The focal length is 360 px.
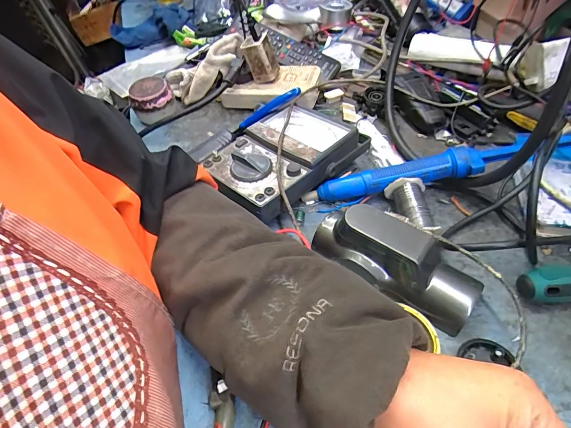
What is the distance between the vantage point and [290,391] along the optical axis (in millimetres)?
212

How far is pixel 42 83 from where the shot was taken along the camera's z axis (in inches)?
8.94

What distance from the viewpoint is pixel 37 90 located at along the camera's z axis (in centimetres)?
22.4

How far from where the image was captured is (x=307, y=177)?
1.307 ft

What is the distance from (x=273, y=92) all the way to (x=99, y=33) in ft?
3.569

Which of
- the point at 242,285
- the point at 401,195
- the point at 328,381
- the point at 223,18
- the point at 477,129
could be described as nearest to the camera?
the point at 328,381

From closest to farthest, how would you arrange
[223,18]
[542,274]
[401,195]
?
[542,274], [401,195], [223,18]

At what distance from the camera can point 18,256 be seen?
150 mm

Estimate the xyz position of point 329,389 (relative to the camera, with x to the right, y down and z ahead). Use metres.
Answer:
(0.024, 0.094, 0.189)

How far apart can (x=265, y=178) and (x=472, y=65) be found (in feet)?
1.223

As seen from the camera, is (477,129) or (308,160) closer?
(308,160)

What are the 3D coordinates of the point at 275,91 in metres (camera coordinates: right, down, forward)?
(-0.014, -0.179, 0.518)

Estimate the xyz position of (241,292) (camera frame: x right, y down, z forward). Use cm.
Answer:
(-2.9, 5.2, 23.6)

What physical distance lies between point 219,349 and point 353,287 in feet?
0.320

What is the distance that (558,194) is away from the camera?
1.193 ft

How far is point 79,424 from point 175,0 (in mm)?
934

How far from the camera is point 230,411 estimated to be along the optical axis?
10.63 inches

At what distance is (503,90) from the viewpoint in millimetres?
466

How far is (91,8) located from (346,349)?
146.9 centimetres

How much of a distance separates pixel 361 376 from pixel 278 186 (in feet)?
0.745

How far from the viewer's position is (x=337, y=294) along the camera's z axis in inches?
8.56

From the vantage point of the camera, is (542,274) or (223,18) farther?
(223,18)
